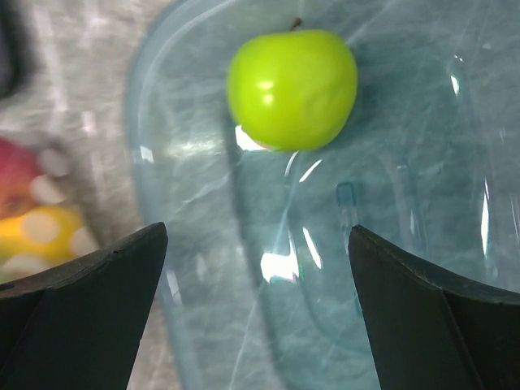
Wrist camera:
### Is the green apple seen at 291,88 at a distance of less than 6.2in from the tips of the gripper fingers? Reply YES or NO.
YES

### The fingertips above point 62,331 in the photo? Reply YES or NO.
YES

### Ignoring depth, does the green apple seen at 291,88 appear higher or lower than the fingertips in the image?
higher

